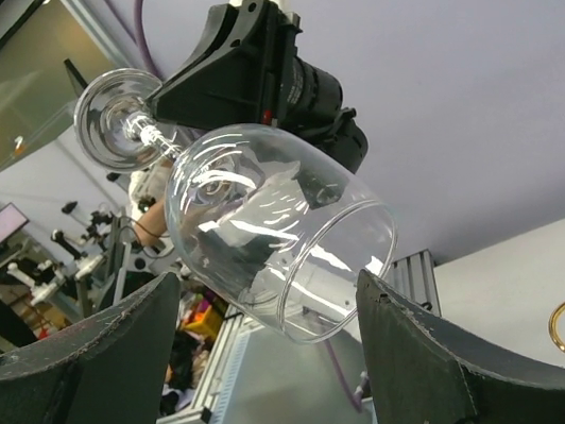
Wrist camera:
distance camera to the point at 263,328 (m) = 1.021
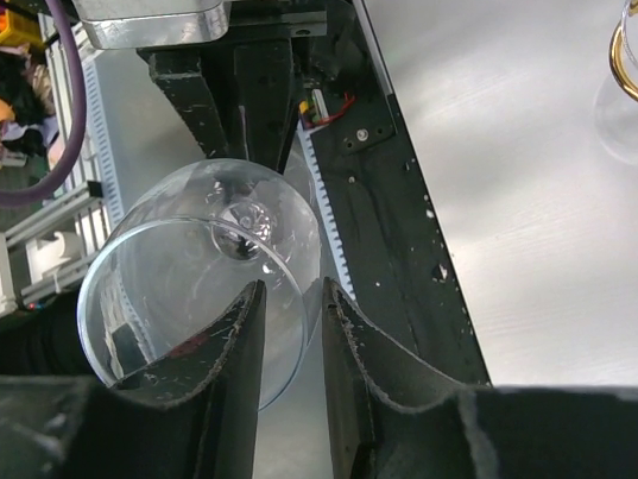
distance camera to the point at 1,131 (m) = 2.117
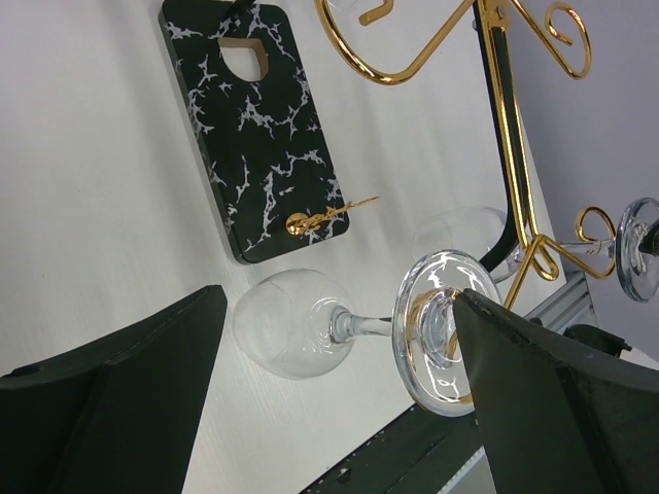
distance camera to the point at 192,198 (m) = 0.378
